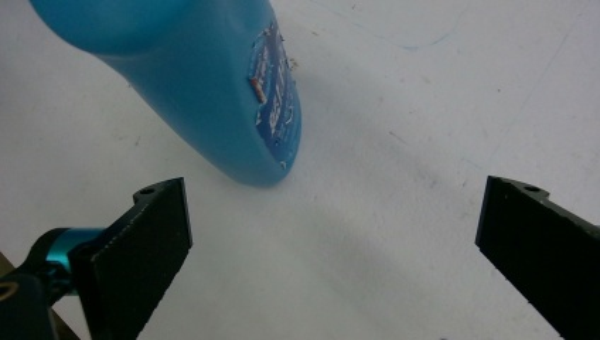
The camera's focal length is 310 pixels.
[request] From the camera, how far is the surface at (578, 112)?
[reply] about 8.4 inches
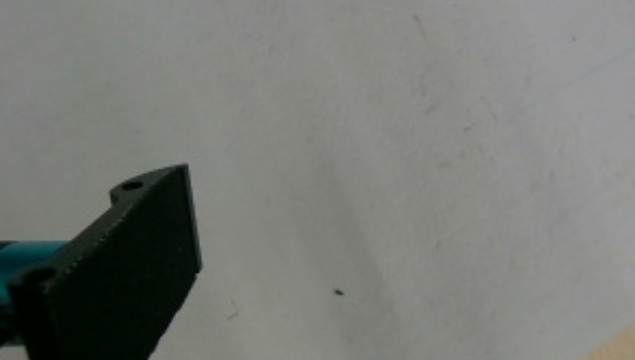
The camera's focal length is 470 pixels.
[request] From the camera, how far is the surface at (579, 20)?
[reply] about 8.9 inches
